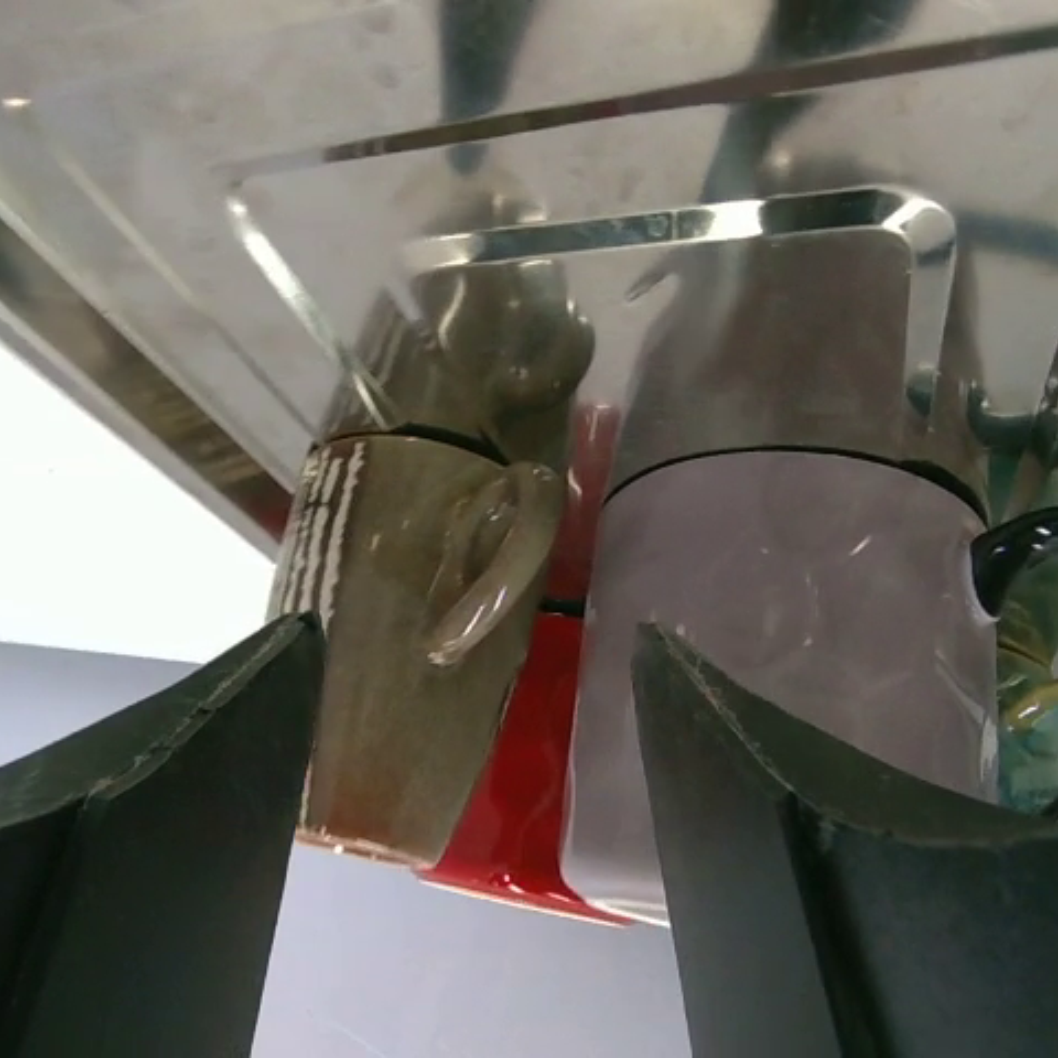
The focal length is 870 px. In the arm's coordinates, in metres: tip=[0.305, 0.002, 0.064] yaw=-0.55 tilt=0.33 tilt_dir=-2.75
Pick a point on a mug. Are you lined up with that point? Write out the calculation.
Mug: pixel (415, 549)
Where the gripper would land: (533, 387)
Error right in the image ≈ -0.020 m
Error up in the image ≈ -0.025 m
Image right, in the arm's axes = (cos(yaw), sin(yaw)) = (cos(-0.55), sin(-0.55)) = (0.853, -0.523)
Image up, in the arm's axes = (-sin(yaw), cos(yaw)) = (0.523, 0.853)
Move = error right * image right + error up * image up = -0.020 * (0.853, -0.523) + (-0.025) * (0.523, 0.853) = (-0.030, -0.011) m
New position = tip + move = (0.305, 0.002) + (-0.030, -0.011) = (0.275, -0.009) m
Length of the move = sqrt((-0.030)^2 + (-0.011)^2) = 0.032 m
Lined up (within 0.02 m)? 0.032 >= 0.02, so no
